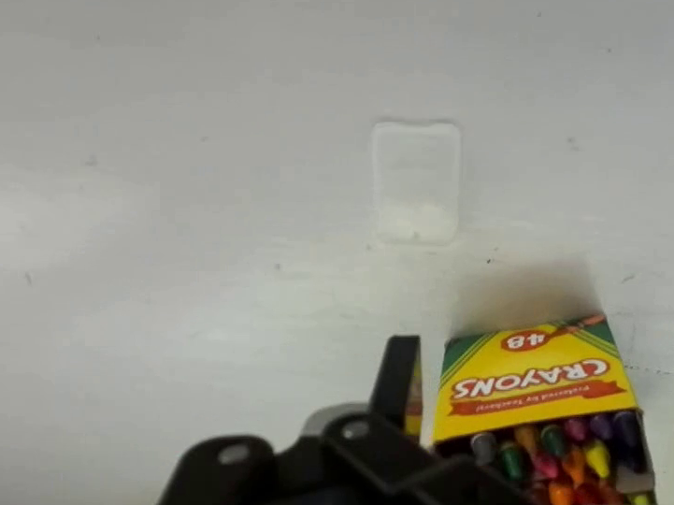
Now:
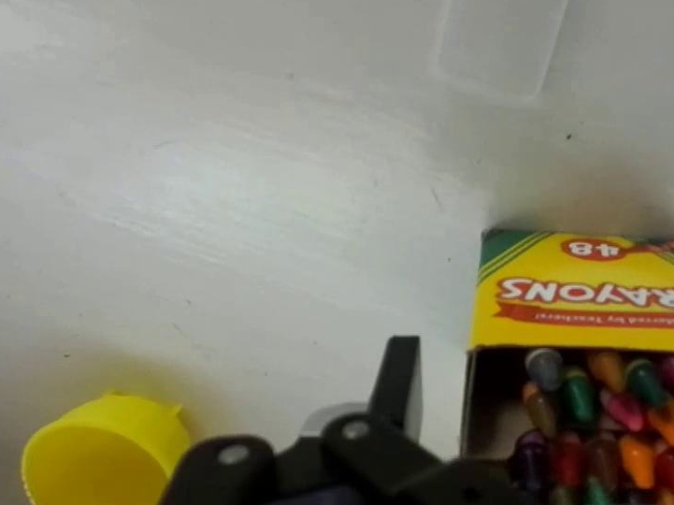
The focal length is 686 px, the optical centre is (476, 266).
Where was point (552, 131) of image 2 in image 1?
[476, 260]
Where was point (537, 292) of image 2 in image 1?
[480, 388]
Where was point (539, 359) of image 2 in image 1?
[478, 441]
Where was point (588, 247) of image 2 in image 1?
[521, 339]
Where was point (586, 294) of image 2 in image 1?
[514, 381]
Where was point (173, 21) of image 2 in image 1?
[187, 248]
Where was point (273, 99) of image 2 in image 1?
[269, 285]
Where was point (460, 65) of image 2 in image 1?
[396, 231]
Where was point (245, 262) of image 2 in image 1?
[276, 406]
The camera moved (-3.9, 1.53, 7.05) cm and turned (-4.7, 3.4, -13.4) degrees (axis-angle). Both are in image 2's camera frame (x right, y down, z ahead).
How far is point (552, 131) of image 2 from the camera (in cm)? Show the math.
Match in image 1: (476, 260)
Lens distortion: small
Without the rotation = (476, 260) rotated by (4.7, -3.4, 13.4) degrees = (443, 199)
Shift in x = 443 - 552 = -109 px
Pixels from centre = 443 - 476 = -33 px
Depth = (focal length · move right - pixels from centre · move ahead) / shift = (686 · (-3.9) - (-33) · 7.05) / (-109) = (-2675.4 - (-232.65)) / (-109) = -2442.75 / (-109) = 22.4 cm
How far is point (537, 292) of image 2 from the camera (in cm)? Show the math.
Match in image 1: (480, 388)
Lens distortion: small
Without the rotation = (480, 388) rotated by (4.7, -3.4, 13.4) degrees = (418, 324)
Shift in x = 418 - 537 = -119 px
Pixels from centre = 418 - 476 = -58 px
Depth = (focal length · move right - pixels from centre · move ahead) / shift = (686 · (-3.9) - (-58) · 7.05) / (-119) = (-2675.4 - (-408.9)) / (-119) = -2266.5 / (-119) = 19.0 cm
